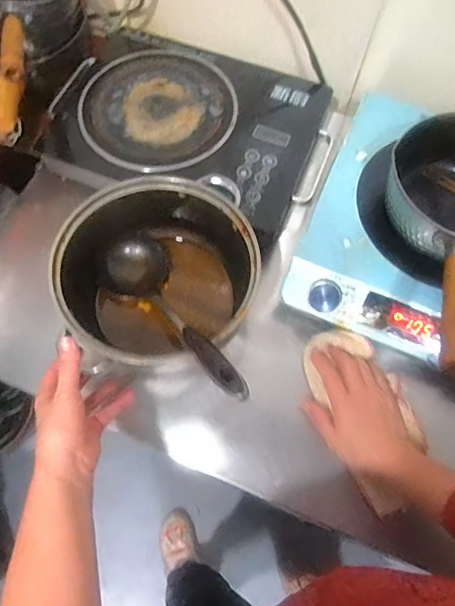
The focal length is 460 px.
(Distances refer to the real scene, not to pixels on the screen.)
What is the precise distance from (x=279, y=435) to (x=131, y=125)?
0.47 m

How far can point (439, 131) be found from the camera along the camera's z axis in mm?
567

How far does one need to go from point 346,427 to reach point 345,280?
17.7 centimetres

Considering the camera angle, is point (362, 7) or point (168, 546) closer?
point (362, 7)

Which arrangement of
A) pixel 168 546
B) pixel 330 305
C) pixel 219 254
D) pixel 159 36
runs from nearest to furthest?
pixel 330 305, pixel 219 254, pixel 159 36, pixel 168 546

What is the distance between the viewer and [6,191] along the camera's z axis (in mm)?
681

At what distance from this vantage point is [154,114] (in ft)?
2.15

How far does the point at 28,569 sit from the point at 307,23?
729mm

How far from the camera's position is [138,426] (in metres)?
0.55

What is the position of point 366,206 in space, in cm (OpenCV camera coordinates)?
(17.9, -12.5, 58.9)

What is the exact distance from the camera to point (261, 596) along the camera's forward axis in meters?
1.12

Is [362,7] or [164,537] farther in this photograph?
[164,537]

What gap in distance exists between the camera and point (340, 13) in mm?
636

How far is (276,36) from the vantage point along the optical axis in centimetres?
70.0

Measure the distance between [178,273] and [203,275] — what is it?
3.5 centimetres

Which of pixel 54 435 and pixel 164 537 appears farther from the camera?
pixel 164 537

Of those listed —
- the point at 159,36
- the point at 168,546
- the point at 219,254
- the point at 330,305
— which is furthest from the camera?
the point at 168,546

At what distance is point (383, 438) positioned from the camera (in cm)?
50.0

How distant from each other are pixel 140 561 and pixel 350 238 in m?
1.03

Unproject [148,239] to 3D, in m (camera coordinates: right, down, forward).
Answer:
(-0.105, -0.084, 0.604)

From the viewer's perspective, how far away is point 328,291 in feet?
1.83

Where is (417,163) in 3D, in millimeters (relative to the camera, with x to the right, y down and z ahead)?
(252, -185, 603)

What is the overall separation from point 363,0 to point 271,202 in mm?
301
